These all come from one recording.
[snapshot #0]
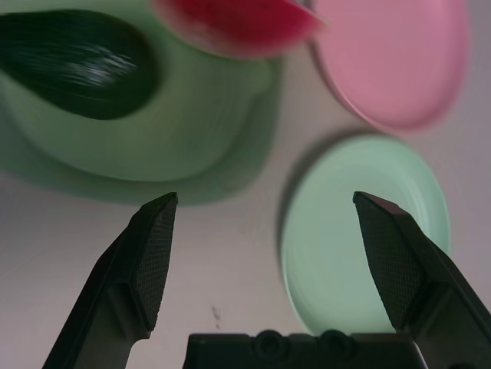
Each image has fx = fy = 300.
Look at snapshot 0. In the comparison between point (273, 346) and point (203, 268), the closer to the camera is point (273, 346).
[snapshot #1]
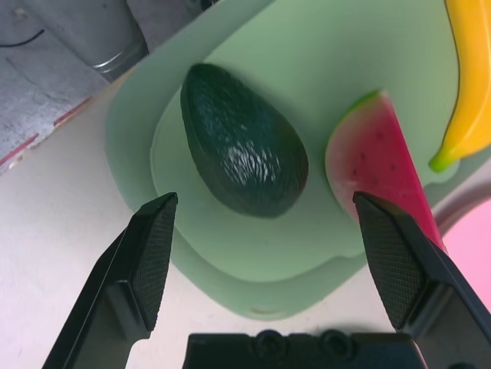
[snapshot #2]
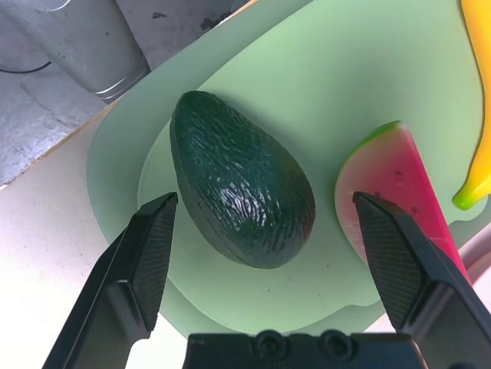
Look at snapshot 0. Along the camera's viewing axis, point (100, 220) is 20.3 centimeters out.
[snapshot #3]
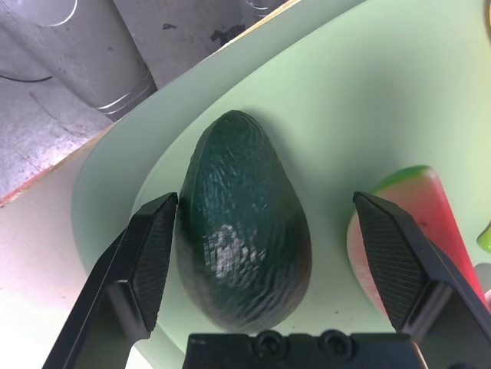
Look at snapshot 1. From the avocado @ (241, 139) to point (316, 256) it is 12.2 centimeters.
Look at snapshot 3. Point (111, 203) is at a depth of 14.5 centimeters.
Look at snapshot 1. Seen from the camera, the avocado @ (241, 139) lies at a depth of 15.4 centimeters.
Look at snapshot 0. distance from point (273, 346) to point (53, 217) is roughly 18.2 centimeters
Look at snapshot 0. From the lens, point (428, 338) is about 8.0 centimeters away.
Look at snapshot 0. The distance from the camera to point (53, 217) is 19.2 centimeters.
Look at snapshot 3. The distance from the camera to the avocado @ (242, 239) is 11.0 centimeters.
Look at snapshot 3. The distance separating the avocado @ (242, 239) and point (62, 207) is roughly 9.0 centimeters.
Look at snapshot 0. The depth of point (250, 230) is 24.0 centimeters.
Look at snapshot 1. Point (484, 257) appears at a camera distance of 25.8 centimeters.
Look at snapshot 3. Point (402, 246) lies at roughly 8.8 centimeters from the camera.
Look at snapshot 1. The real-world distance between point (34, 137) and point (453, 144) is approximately 95.3 centimeters.
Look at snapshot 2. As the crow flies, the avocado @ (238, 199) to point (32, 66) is 92.3 centimeters.
